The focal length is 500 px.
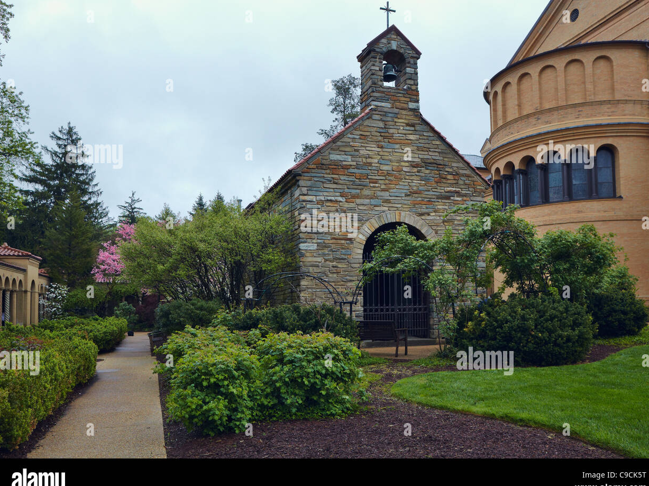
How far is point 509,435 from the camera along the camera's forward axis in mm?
5357

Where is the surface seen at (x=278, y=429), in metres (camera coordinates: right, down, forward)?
(-0.52, 2.11, 5.70)

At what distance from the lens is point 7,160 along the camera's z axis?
21.0 m

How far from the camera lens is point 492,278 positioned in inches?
486

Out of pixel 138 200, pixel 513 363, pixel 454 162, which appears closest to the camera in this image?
pixel 513 363

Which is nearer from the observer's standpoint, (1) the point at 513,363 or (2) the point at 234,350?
(2) the point at 234,350

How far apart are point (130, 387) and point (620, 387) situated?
8.23 meters

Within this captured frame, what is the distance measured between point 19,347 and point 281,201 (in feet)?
27.7

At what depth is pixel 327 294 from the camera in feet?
43.5

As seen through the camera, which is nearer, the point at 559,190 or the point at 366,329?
the point at 366,329

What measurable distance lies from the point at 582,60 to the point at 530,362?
59.7 ft

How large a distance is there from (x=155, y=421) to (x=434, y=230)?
33.0 feet

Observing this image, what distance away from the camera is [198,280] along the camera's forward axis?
16.3 m

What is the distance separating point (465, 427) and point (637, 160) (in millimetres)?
20861

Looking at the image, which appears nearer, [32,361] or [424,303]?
[32,361]

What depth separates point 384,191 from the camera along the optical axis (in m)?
14.2

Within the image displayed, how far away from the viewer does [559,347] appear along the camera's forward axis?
32.2 feet

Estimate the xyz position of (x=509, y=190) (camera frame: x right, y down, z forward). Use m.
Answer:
(9.71, -2.77, 26.40)

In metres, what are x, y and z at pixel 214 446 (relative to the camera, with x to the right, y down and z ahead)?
(-1.13, 2.09, 5.17)

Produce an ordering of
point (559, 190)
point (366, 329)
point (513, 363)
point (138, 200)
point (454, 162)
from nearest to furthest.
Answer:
point (513, 363), point (366, 329), point (454, 162), point (559, 190), point (138, 200)

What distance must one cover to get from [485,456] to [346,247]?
30.1ft

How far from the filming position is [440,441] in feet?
17.0

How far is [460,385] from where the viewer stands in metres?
8.02
